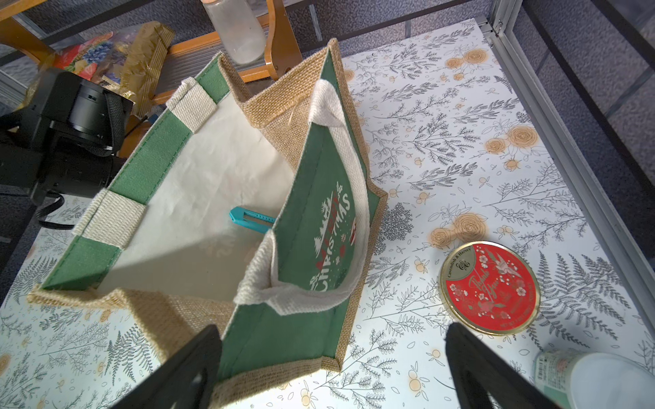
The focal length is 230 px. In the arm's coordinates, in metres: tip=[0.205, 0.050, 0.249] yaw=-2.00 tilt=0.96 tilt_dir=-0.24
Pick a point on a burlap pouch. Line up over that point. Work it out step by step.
Burlap pouch: at (318, 247)
Going straight down, the gripper lands at: (376, 333)
Offset right in the image: about -0.031 m
Offset up in the image: about 0.060 m
Image right, in the arm's axes = (cos(yaw), sin(yaw)) = (cos(-2.00), sin(-2.00)) = (-0.416, -0.909)
Image up, in the arm's axes = (-sin(yaw), cos(yaw)) = (0.909, -0.416)
Move = offset right * image right + offset up * image up = -0.031 * (-0.416, -0.909) + 0.060 * (0.909, -0.416) = (0.067, 0.003) m
New position = tip + move = (0.205, 0.050) + (0.067, 0.003) = (0.272, 0.053) m
Length of the move = sqrt(0.067^2 + 0.003^2) = 0.067 m
Lined up to begin with (within 0.02 m)? 0.067 >= 0.02, so no
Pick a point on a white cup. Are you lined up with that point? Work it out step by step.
White cup: at (602, 382)
Going straight down, the gripper lands at: (376, 333)
Offset right in the image: about 0.192 m
Offset up in the image: about -0.032 m
Image right, in the arm's axes = (cos(yaw), sin(yaw)) = (cos(-2.00), sin(-2.00)) = (-0.416, -0.909)
Image up, in the arm's axes = (-sin(yaw), cos(yaw)) = (0.909, -0.416)
Move = offset right * image right + offset up * image up = 0.192 * (-0.416, -0.909) + (-0.032) * (0.909, -0.416) = (-0.109, -0.161) m
New position = tip + move = (0.205, 0.050) + (-0.109, -0.161) = (0.096, -0.111) m
Length of the move = sqrt((-0.109)^2 + (-0.161)^2) = 0.194 m
Lined up (within 0.02 m)? 0.194 >= 0.02, so no
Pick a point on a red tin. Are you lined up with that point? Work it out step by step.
Red tin: at (491, 287)
Going straight down, the gripper lands at: (376, 333)
Offset right in the image: about 0.138 m
Offset up in the image: about 0.047 m
Image right, in the arm's axes = (cos(yaw), sin(yaw)) = (cos(-2.00), sin(-2.00)) = (-0.416, -0.909)
Image up, in the arm's axes = (-sin(yaw), cos(yaw)) = (0.909, -0.416)
Move = offset right * image right + offset up * image up = 0.138 * (-0.416, -0.909) + 0.047 * (0.909, -0.416) = (-0.015, -0.145) m
New position = tip + move = (0.205, 0.050) + (-0.015, -0.145) = (0.190, -0.095) m
Length of the move = sqrt((-0.015)^2 + (-0.145)^2) = 0.146 m
Lined up (within 0.02 m)? 0.146 >= 0.02, so no
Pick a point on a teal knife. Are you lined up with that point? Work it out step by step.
Teal knife: at (247, 218)
Going straight down, the gripper lands at: (376, 333)
Offset right in the image: about -0.160 m
Offset up in the image: about 0.131 m
Image right, in the arm's axes = (cos(yaw), sin(yaw)) = (cos(-2.00), sin(-2.00)) = (-0.416, -0.909)
Image up, in the arm's axes = (-sin(yaw), cos(yaw)) = (0.909, -0.416)
Move = offset right * image right + offset up * image up = -0.160 * (-0.416, -0.909) + 0.131 * (0.909, -0.416) = (0.186, 0.091) m
New position = tip + move = (0.205, 0.050) + (0.186, 0.091) = (0.391, 0.141) m
Length of the move = sqrt(0.186^2 + 0.091^2) = 0.207 m
Lined up (within 0.02 m)? 0.207 >= 0.02, so no
